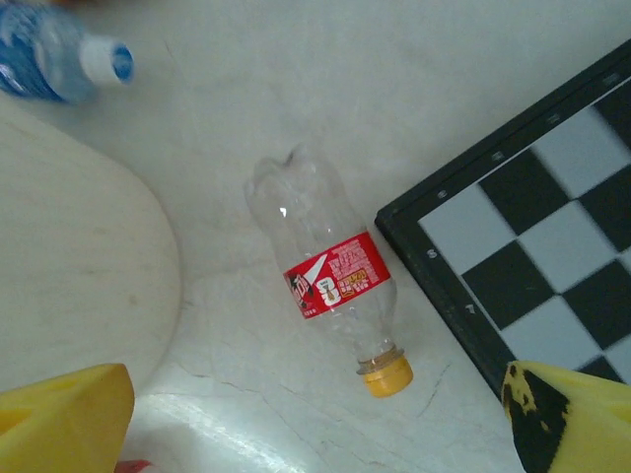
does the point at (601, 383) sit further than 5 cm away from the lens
Yes

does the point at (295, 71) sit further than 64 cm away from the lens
No

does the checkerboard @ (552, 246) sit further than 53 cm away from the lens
No

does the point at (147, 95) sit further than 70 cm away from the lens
No

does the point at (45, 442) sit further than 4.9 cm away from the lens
Yes

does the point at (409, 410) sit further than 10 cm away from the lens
Yes

